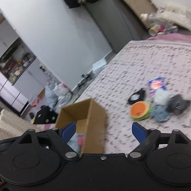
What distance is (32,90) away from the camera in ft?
7.384

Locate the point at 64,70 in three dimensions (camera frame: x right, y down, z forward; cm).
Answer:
(-41.5, -32.9, 139.6)

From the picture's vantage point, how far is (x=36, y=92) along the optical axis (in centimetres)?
232.1

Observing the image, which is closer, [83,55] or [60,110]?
[60,110]

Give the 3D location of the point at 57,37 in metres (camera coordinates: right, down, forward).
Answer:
(-0.499, -0.742, 1.199)

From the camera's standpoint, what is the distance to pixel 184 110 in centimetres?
19.2

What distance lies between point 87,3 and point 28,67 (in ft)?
5.794

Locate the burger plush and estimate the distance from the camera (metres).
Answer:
[139,110], 0.283 metres

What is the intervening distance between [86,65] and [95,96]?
1.148 metres

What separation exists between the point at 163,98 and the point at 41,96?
8.335 feet

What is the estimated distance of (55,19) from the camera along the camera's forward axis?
1094 millimetres

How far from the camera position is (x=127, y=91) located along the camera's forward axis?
392mm

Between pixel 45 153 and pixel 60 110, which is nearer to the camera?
pixel 45 153

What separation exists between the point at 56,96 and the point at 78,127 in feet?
4.322

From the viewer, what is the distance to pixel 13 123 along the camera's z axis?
23.14 inches

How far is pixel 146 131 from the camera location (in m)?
0.092

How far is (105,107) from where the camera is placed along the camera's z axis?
409mm

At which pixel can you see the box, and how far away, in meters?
(96,117), 0.310 meters

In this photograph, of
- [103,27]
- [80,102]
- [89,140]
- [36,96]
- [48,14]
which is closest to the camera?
[89,140]
